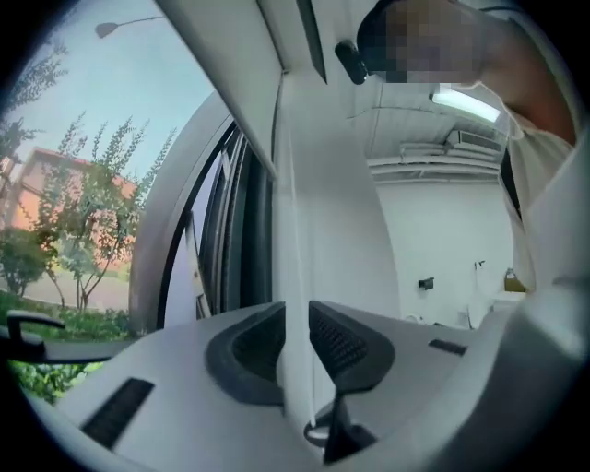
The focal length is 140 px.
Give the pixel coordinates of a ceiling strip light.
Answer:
(466, 100)

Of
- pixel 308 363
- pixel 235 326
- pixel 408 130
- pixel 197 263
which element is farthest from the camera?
pixel 408 130

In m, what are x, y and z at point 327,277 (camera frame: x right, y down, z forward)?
(0.056, 0.075, 0.236)

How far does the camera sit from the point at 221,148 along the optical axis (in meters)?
0.324

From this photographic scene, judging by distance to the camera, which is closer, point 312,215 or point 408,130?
point 312,215

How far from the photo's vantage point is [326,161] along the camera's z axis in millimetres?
305

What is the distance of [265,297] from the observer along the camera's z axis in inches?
8.74

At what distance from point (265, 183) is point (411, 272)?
2.037m

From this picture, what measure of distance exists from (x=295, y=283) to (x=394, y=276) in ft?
0.576

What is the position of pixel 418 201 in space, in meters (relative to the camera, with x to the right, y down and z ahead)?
(1.859, -0.508, 1.683)

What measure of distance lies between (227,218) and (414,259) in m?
2.135

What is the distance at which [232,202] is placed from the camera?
240 mm

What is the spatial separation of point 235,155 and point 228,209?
14.6 centimetres

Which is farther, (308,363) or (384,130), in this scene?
(384,130)

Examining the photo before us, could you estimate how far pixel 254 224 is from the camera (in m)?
0.260

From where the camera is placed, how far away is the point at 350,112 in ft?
3.780

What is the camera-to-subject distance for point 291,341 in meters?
0.217

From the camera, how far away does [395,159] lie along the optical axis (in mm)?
1398
